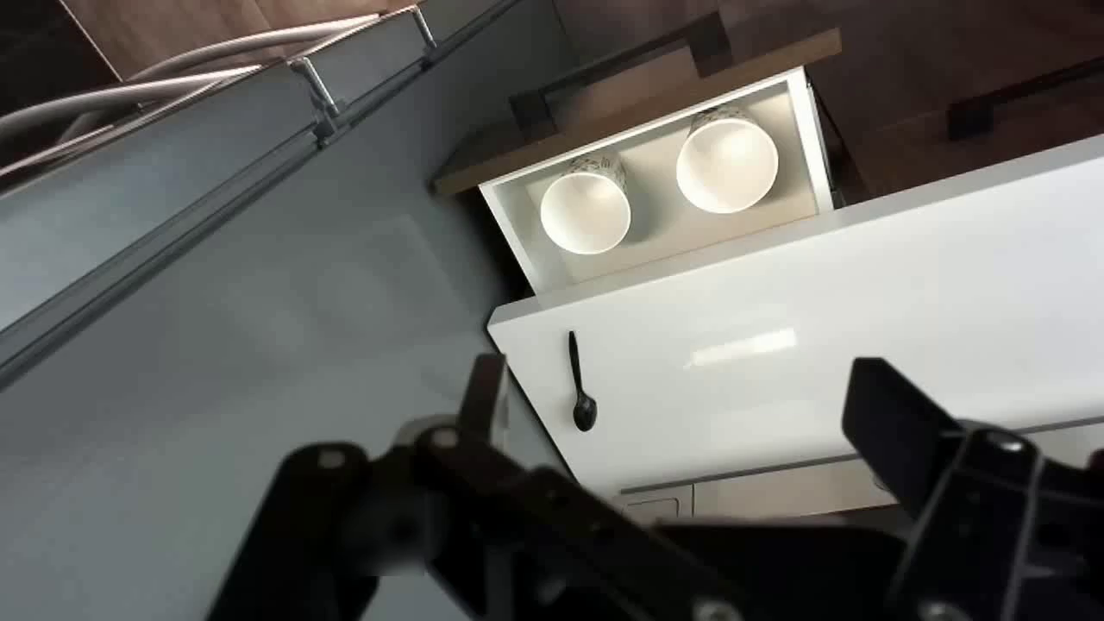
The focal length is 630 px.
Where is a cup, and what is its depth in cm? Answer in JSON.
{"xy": [726, 169], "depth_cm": 59.8}
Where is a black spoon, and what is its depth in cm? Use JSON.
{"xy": [584, 412], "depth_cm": 70.8}
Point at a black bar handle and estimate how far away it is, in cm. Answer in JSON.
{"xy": [703, 33], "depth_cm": 58.0}
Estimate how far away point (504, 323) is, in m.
0.669
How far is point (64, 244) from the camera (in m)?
0.312
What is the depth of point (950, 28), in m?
0.829
